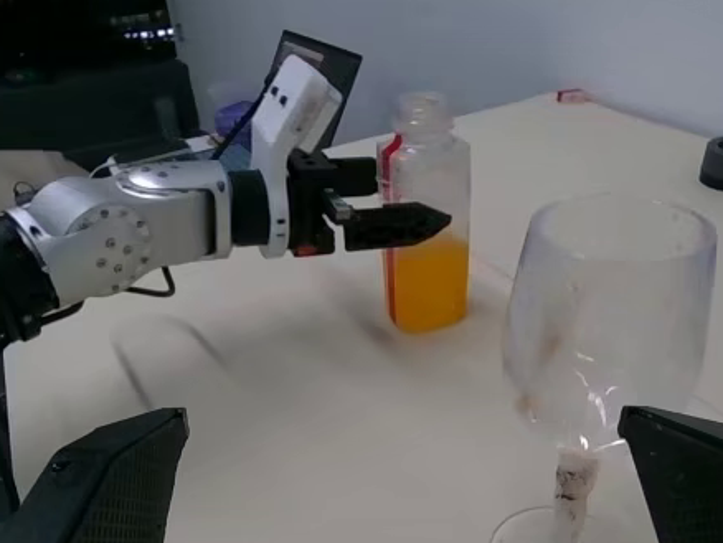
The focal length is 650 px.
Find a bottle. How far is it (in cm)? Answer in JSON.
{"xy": [433, 281], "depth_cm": 44.6}
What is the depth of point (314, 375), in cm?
43.6
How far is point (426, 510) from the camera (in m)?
0.338
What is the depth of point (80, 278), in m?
0.349
